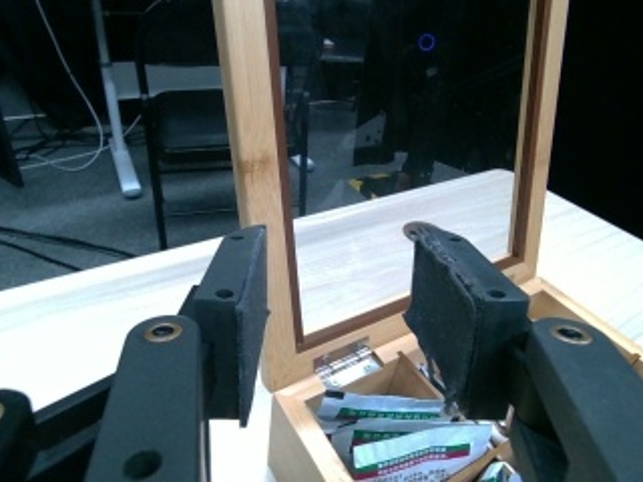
In image pixel coordinates, with x growing rightward, does the lid have a larger x value than the steel hinge? No
In a Cartesian frame with y pointing up over the image, would subtracting the y of the lid from the y of the steel hinge give a negative or positive number? Negative
To push the steel hinge toward the lid, should I put my hand on the left or right side of the steel hinge, as seen from the camera? Right
